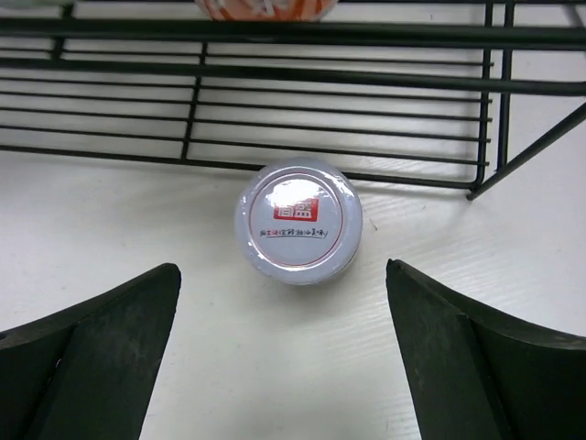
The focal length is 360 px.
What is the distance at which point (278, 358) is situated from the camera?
9.96 inches

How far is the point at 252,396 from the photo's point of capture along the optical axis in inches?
9.90

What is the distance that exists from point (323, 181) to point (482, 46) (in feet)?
0.284

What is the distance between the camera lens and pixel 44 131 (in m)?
0.311

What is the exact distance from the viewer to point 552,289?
0.772ft

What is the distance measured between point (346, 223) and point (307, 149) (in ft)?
0.391

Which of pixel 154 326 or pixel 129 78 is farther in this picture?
pixel 129 78

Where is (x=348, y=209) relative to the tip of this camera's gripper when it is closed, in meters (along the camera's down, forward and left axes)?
(-0.025, 0.019, -0.030)

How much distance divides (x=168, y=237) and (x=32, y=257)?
0.394 feet

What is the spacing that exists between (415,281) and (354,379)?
0.156 metres

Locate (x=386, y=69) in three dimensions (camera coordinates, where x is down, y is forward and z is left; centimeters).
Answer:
(-11.8, 27.6, -7.1)

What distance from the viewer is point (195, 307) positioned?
0.878ft

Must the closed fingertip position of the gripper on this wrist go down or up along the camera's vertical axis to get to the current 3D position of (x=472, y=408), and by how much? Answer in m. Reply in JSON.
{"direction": "down", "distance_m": 0.021}

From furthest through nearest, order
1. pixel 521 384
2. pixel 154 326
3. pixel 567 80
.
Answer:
pixel 567 80 > pixel 154 326 > pixel 521 384

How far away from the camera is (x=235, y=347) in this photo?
0.259m

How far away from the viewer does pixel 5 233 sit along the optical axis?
0.301 metres

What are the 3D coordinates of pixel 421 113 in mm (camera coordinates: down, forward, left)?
(-81, 266, -94)

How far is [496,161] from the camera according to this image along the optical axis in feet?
0.824

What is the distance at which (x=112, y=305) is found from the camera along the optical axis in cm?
9.7

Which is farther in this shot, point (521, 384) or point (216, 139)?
point (216, 139)

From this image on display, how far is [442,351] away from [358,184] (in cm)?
18.2

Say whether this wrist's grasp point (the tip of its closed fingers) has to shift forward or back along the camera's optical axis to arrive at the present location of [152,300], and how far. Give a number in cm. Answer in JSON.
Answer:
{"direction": "back", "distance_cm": 2.8}

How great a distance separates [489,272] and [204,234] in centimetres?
20.4

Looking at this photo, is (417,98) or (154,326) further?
(417,98)

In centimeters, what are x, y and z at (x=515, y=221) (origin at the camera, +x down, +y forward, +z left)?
(-0.1, 24.5, -15.1)

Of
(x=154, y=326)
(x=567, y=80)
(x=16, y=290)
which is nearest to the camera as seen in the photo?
(x=154, y=326)

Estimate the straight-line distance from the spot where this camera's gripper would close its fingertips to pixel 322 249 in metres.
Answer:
0.026
